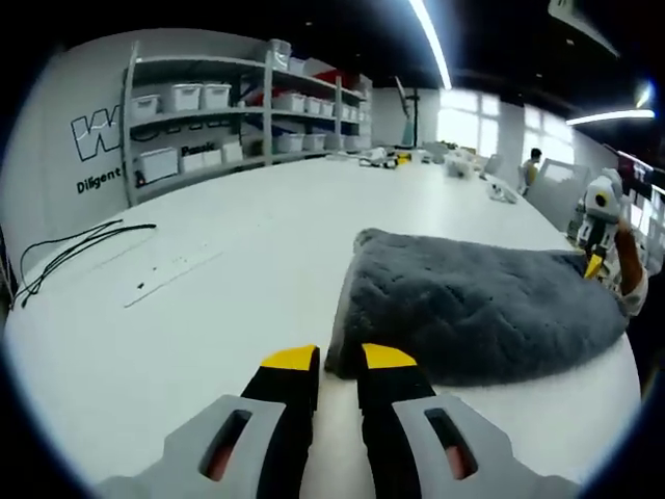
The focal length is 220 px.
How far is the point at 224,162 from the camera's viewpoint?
2218mm

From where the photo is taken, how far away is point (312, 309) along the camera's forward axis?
17.6cm

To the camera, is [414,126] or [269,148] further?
[269,148]

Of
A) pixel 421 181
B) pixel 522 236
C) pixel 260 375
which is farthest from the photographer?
pixel 421 181

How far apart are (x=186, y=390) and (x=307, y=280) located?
0.486 feet

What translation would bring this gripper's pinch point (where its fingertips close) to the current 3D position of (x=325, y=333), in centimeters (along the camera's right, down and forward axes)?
(-0.6, 1.2, 3.0)

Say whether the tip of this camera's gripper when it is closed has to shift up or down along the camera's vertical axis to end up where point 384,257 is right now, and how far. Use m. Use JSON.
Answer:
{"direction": "up", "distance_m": 0.044}

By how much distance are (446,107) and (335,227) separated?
6.477 meters

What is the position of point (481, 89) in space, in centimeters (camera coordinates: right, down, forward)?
(397.5, -434.4, 386.0)

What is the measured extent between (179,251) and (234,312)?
170 mm

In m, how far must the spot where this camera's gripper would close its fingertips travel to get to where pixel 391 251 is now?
0.071

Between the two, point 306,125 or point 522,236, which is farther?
point 306,125

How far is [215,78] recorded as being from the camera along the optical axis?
6.016 ft

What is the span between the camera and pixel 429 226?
13.60 inches

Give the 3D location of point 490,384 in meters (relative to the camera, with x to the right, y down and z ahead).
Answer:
(0.100, 0.089, 0.096)

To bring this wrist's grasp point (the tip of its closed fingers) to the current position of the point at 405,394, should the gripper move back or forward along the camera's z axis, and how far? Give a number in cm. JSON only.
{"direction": "back", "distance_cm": 6.0}

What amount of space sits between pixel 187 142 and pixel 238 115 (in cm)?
81.2

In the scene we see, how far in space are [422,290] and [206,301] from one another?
0.590 ft

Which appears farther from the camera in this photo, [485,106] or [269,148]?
[485,106]

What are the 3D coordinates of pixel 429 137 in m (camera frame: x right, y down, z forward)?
(2.568, -3.057, 5.173)

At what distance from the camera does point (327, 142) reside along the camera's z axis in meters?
3.701

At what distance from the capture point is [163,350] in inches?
4.59

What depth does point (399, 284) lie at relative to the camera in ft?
0.400

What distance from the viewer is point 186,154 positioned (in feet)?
6.737

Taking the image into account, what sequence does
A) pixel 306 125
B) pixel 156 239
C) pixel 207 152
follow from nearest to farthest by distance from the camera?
1. pixel 156 239
2. pixel 207 152
3. pixel 306 125

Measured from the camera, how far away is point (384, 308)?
0.381ft

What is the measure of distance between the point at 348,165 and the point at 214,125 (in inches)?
94.97
